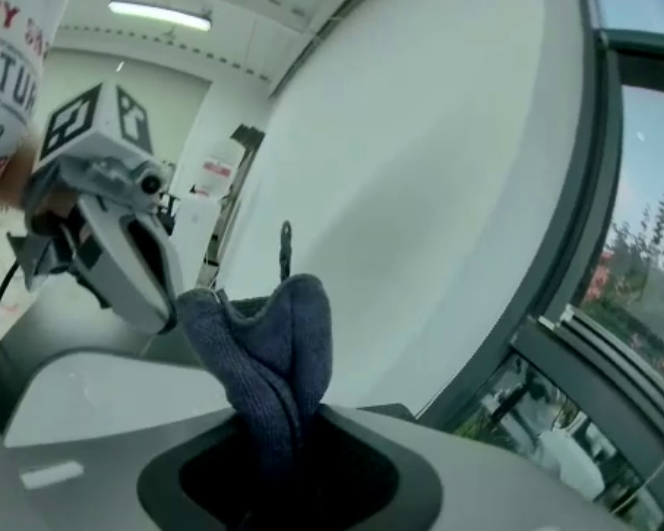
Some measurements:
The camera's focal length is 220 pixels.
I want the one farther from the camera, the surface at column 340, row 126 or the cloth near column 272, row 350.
surface at column 340, row 126
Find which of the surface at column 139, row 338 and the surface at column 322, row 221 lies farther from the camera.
surface at column 322, row 221
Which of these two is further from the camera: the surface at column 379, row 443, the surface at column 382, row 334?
surface at column 382, row 334
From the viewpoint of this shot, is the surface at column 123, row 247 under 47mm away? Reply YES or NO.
NO
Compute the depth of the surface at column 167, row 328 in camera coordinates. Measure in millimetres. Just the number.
113
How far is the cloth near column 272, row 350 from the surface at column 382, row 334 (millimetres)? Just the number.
240
